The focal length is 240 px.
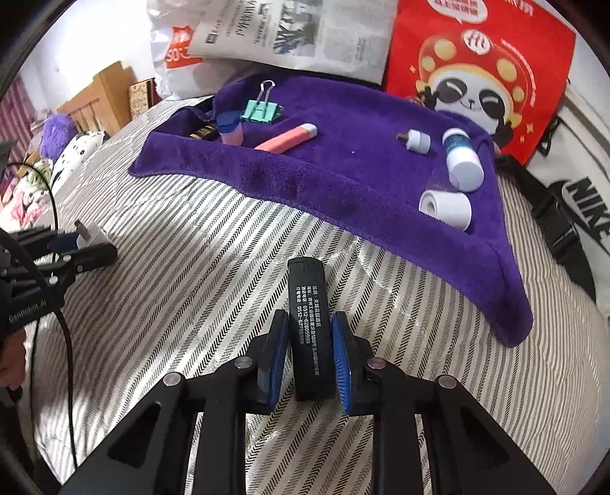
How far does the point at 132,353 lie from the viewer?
10.8 cm

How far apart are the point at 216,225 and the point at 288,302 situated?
0.260 feet

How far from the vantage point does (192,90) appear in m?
0.300

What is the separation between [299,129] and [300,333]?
7.19 inches

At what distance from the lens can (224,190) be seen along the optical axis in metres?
0.177

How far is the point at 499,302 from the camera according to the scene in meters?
0.113

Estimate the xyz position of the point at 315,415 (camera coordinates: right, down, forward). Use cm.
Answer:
(0.3, 7.9, 9.9)

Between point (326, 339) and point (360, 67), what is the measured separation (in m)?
0.310

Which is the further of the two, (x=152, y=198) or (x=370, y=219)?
(x=152, y=198)

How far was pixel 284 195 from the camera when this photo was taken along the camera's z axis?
6.20 inches

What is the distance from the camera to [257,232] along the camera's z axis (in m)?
0.157

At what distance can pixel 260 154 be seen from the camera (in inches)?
5.67

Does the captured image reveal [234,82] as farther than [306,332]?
Yes

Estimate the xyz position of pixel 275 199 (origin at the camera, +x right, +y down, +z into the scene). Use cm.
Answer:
(-2.5, -4.3, 16.4)

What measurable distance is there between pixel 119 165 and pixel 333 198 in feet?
0.953

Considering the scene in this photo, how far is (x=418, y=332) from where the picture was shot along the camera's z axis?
0.122 m

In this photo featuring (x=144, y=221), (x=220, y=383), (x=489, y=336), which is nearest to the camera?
(x=220, y=383)
